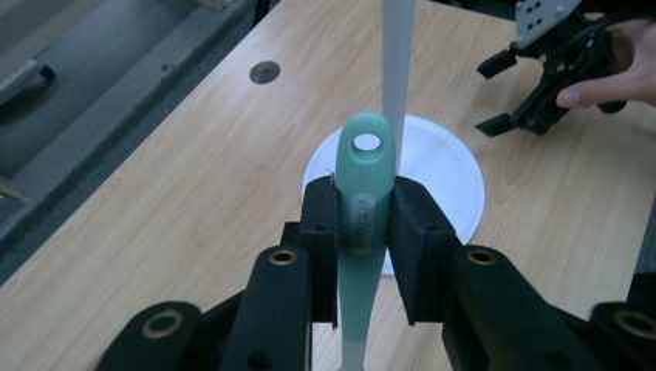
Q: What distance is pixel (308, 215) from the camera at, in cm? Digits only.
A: 8
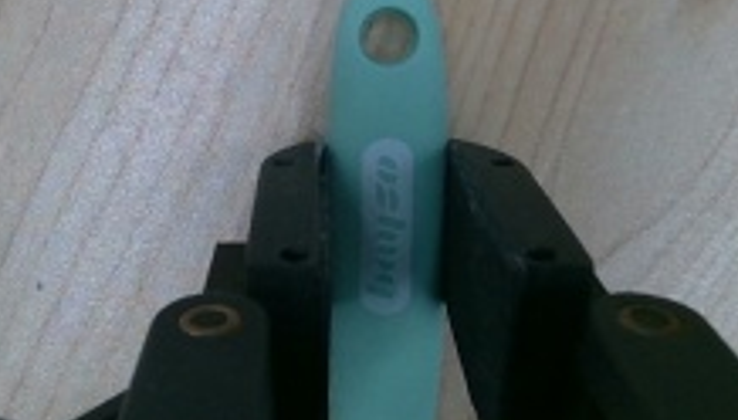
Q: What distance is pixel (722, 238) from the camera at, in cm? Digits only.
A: 11
